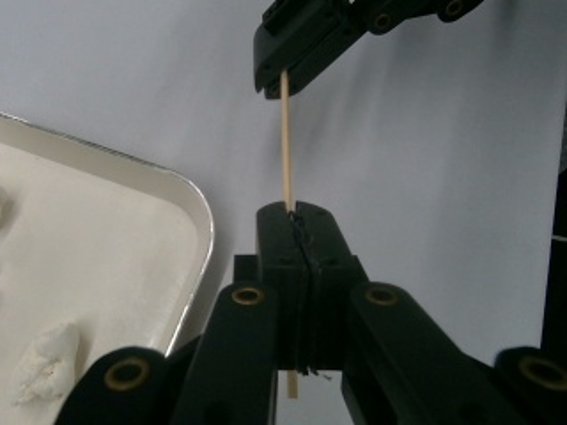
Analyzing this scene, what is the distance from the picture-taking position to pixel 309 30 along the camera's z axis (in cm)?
13.0

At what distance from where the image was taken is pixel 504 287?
0.163 meters

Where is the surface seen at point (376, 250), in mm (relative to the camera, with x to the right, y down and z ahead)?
(39, 16, 167)

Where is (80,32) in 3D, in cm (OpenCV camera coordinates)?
(-11.1, -9.9, 20.1)

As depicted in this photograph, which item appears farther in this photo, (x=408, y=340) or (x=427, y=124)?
(x=427, y=124)

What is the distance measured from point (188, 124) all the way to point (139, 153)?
2.7 centimetres

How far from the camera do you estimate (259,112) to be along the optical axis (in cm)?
18.8

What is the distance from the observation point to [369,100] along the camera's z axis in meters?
0.192

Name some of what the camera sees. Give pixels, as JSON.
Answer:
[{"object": "thin wooden skewer", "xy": [286, 140]}]

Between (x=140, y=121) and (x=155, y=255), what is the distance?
70 millimetres

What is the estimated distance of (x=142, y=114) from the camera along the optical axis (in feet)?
0.608

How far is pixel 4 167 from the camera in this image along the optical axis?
0.555 ft

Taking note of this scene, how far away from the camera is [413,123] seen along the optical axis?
7.42 inches

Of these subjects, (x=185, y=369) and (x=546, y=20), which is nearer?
(x=185, y=369)

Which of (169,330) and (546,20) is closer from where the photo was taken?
(169,330)

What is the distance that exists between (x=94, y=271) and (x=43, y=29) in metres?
0.145

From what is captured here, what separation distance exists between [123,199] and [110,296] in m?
0.043

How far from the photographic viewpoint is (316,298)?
0.260 feet
